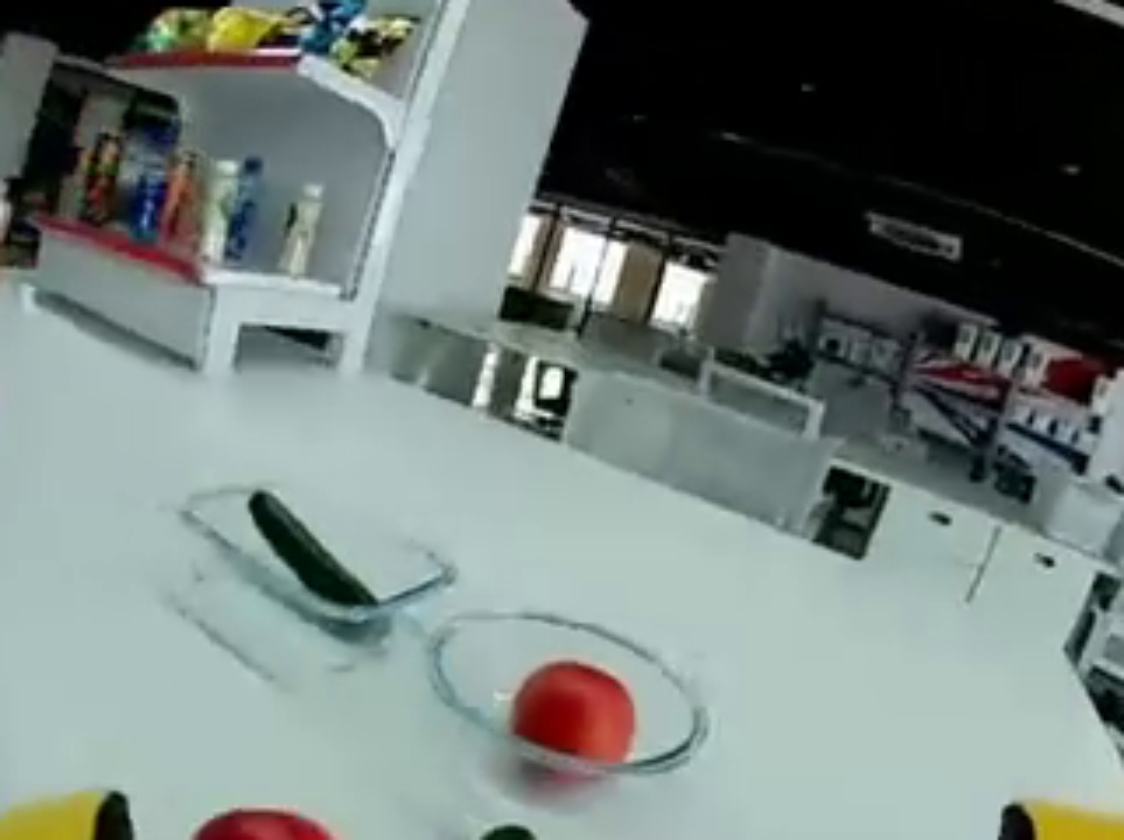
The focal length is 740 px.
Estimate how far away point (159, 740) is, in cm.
33.1
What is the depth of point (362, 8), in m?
1.105
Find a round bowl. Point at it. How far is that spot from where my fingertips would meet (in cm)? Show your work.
Where the fingertips would meet: pixel (630, 759), depth ≈ 12.8 cm
Round bowl: pixel (488, 649), depth ≈ 45.4 cm
Ahead = object depth − fingertip depth = 45.4 − 12.8 = 32.6 cm
Right of the fingertips ≈ -6.2 cm
Down from the fingertips ≈ 6.5 cm
Total distance = √(ahead² + right² + down²) = √(32.6² + (-6.2)² + 6.5²) = 33.8 cm
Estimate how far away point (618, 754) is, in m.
0.396
